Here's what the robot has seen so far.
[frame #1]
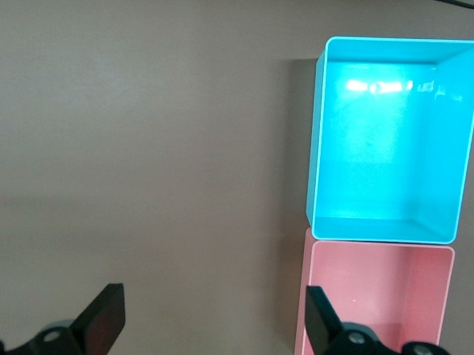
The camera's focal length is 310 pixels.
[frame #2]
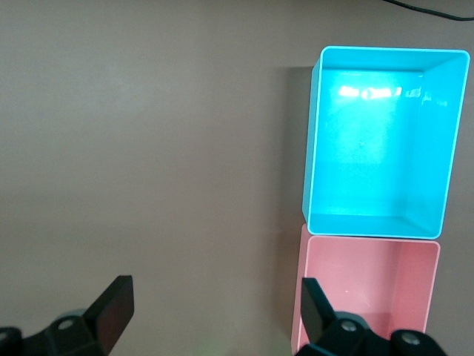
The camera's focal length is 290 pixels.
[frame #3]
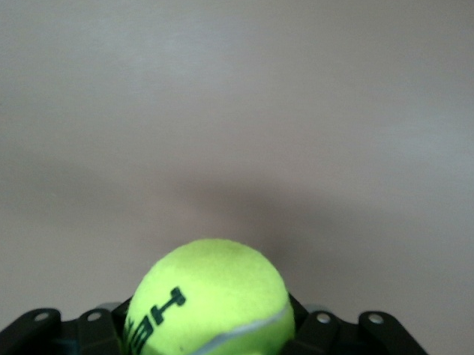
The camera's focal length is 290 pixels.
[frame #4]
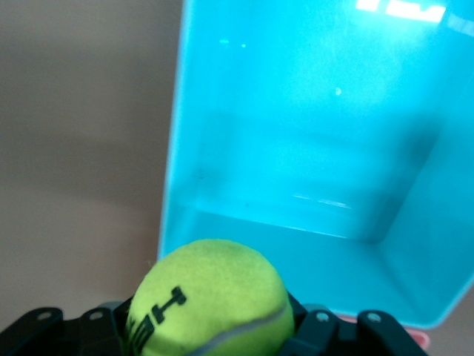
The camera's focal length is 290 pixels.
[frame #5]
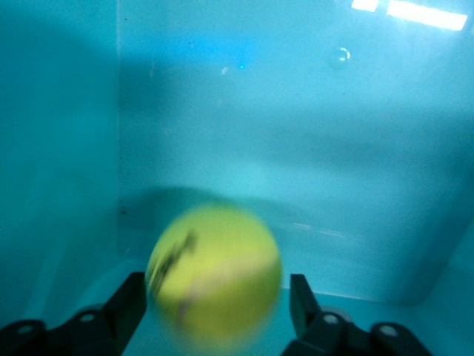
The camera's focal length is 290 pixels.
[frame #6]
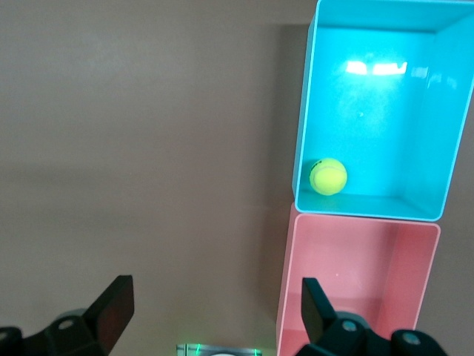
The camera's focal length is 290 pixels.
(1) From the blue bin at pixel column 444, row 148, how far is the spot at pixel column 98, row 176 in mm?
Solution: 621 millimeters
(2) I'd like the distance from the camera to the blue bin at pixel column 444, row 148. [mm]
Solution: 453 millimeters
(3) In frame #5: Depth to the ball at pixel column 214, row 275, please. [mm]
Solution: 135 millimeters
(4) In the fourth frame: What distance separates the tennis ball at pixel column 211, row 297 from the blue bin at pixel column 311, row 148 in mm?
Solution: 221 millimeters
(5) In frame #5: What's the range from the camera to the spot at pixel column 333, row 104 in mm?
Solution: 154 millimeters
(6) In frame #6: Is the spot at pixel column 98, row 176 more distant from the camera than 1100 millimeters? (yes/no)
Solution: No
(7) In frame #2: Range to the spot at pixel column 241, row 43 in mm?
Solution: 557 millimeters
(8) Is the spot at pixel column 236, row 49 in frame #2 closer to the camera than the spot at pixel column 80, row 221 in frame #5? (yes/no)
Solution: No
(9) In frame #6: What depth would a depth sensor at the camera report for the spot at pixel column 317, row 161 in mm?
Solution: 523 millimeters
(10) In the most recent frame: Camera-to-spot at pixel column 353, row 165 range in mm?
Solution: 549 millimeters
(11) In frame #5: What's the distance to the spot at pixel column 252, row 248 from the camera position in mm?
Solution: 151 millimeters
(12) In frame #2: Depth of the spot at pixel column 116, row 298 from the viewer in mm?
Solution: 129 millimeters
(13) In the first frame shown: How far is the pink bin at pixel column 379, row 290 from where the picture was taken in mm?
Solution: 630 millimeters
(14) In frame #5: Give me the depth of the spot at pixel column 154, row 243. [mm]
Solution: 192 millimeters
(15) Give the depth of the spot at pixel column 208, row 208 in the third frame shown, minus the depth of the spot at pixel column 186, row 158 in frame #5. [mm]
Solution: 133 millimeters
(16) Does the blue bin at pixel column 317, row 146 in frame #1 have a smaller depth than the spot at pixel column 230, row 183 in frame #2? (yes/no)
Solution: Yes
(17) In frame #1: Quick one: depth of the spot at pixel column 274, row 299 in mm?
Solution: 640 millimeters
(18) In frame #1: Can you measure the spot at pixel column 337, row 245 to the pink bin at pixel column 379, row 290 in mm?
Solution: 136 millimeters
